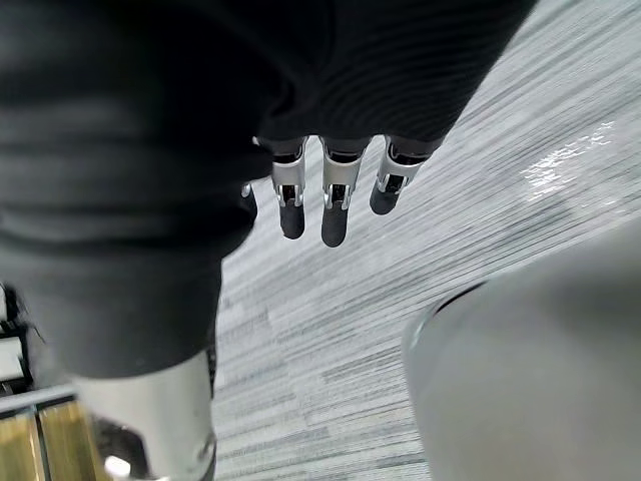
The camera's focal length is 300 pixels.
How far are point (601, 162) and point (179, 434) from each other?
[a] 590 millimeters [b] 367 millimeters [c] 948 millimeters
a

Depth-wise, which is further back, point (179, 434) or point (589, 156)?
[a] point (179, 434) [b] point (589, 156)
b

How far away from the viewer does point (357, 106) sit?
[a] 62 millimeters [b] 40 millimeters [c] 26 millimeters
a

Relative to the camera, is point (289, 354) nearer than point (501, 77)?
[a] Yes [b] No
b

